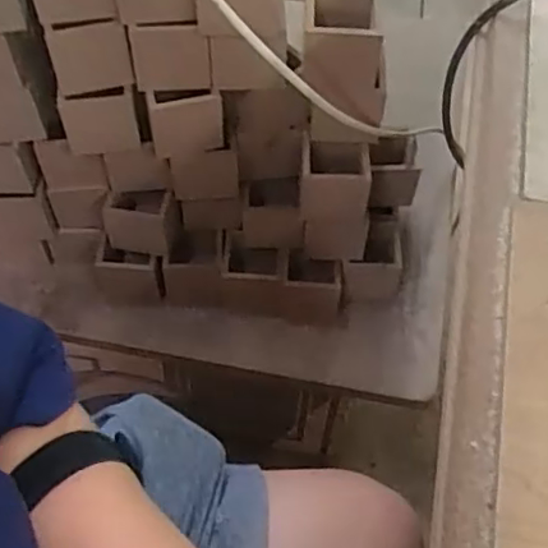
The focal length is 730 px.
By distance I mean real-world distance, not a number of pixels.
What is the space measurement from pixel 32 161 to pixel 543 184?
449mm

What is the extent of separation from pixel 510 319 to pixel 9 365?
1.035 feet

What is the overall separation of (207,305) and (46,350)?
0.418 meters

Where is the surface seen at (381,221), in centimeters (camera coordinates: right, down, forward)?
(11.4, -5.5, 77.6)

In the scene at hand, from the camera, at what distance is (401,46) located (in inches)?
40.84

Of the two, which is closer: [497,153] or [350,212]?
[497,153]

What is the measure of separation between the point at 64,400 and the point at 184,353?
1.340 ft

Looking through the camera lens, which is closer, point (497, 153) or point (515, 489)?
point (515, 489)

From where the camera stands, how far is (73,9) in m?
0.563

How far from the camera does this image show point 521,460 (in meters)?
0.428

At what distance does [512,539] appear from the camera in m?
0.403

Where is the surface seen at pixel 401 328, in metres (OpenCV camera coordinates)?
(0.136, 0.059, 0.776)

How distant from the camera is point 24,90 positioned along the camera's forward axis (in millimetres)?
622

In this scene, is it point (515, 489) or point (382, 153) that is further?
point (382, 153)

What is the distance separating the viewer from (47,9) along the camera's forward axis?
561mm

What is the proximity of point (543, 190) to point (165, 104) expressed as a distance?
312 mm

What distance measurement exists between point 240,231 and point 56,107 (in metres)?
0.232

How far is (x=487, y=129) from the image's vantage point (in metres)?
0.584

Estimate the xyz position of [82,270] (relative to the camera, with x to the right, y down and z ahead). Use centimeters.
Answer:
(-20.9, -0.4, 79.4)

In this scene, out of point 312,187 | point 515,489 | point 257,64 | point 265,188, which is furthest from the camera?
point 265,188

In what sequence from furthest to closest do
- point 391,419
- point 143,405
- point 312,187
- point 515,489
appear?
point 391,419, point 312,187, point 143,405, point 515,489

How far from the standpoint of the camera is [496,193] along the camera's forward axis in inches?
21.37

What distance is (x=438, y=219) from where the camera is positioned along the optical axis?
0.893 m
